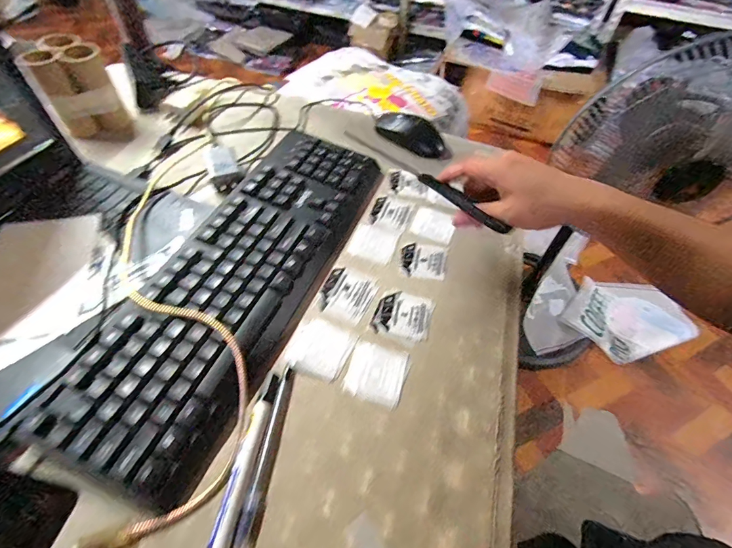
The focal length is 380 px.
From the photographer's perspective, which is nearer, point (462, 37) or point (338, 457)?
point (338, 457)

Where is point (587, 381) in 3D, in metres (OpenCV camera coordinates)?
(0.696, 0.339, 1.185)

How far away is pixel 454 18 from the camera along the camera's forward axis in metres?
1.992

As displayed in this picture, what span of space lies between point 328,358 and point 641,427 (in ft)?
3.961

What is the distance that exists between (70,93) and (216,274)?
379 mm

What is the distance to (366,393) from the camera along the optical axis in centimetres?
33.8

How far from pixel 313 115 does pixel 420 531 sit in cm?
55.9

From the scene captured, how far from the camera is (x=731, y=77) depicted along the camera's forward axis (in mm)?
1672

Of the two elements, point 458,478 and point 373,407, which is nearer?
point 458,478

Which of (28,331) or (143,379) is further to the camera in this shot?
(28,331)

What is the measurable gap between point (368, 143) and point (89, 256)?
1.251 feet

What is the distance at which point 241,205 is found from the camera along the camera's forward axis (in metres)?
0.429

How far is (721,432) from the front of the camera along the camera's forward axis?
1.111m

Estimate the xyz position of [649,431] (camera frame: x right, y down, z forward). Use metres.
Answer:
(0.839, 0.467, 1.115)

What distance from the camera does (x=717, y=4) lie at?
1899 millimetres

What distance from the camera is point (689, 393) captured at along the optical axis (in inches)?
46.20

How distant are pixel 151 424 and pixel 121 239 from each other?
223 mm

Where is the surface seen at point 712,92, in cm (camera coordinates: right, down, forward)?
(160.9, -84.2, 175.1)

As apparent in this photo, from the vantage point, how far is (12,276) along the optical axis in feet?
1.254

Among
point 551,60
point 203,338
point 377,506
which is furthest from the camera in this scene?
point 551,60

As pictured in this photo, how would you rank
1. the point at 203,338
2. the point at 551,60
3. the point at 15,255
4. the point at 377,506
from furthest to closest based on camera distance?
the point at 551,60, the point at 15,255, the point at 203,338, the point at 377,506

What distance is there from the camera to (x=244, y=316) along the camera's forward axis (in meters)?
0.350

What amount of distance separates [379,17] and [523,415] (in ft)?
7.197
